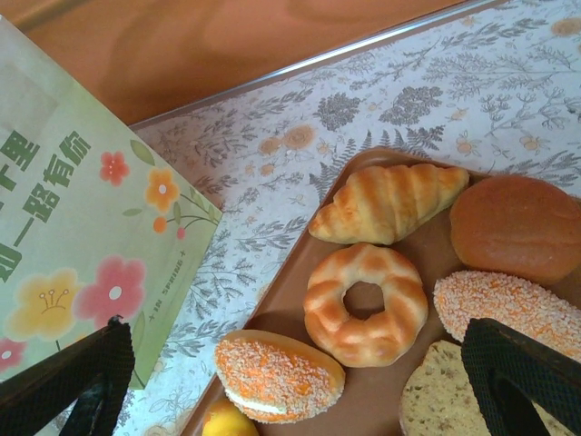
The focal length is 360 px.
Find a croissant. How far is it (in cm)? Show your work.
Location: (389, 203)
Endpoints: (387, 167), (390, 245)
Span in the image = sqrt((390 - 387)^2 + (245 - 167)^2) = 78 px
Physical span: about 7.1 cm
Depth = focal length * physical span / span in the image = 360 * 7.1 / 78 = 32.8 cm
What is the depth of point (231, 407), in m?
0.293
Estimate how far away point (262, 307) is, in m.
0.344
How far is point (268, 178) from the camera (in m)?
0.431
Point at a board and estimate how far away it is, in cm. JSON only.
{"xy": [273, 318], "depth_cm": 33.9}
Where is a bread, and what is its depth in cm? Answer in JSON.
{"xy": [365, 302], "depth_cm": 31.2}
